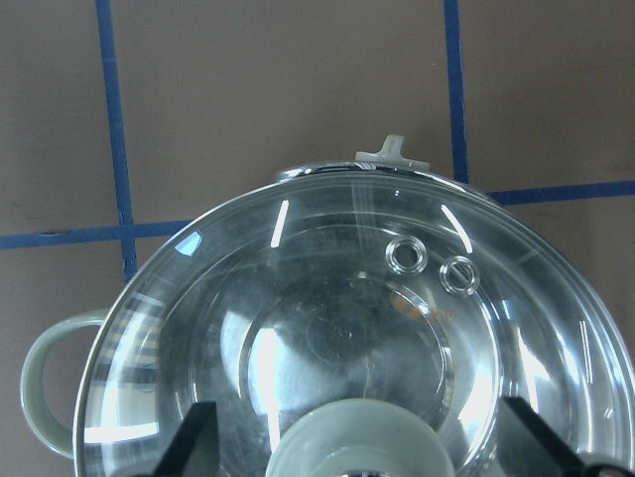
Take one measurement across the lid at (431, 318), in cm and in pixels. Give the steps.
Physical size ≈ 20.9 cm
Endpoints: (106, 321), (609, 317)
Size in the image = √((609 - 106)² + (321 - 317)²) = 503 px
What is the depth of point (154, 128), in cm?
32.3
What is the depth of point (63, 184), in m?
0.328
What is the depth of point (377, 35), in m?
0.315
